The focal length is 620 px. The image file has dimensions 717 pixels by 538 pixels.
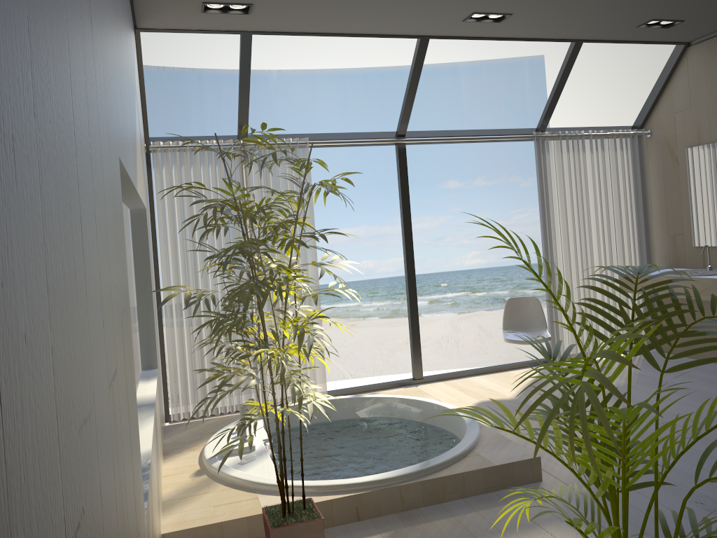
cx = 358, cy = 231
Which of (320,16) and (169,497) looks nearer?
(169,497)

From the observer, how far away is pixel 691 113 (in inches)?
214

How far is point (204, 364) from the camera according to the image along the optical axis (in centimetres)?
462

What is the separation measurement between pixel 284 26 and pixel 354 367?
12400 mm

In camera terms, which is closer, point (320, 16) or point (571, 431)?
point (571, 431)

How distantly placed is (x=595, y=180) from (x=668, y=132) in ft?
2.64

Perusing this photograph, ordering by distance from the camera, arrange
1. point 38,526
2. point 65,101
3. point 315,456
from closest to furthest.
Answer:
point 38,526 → point 65,101 → point 315,456

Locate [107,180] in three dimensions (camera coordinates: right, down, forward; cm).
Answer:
(-50, -10, 124)

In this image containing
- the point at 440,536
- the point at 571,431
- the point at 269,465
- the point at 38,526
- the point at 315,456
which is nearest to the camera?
the point at 38,526

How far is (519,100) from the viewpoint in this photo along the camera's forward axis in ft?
52.2

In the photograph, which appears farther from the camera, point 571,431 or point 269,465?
point 269,465

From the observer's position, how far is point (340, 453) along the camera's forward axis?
145 inches

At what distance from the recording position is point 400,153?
17.3 ft

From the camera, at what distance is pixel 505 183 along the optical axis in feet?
52.2

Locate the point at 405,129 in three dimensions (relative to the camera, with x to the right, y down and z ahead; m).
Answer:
(0.40, -0.87, 5.24)

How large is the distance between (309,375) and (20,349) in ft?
15.1

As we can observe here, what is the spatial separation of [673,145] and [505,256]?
10399 millimetres

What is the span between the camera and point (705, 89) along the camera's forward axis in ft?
17.3

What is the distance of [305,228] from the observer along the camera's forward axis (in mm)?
4947

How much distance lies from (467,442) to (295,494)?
0.97m

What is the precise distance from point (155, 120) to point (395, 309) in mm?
7386

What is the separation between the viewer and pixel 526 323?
5.22 m

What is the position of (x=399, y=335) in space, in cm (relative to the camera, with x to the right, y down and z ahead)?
(104, 265, 1581)
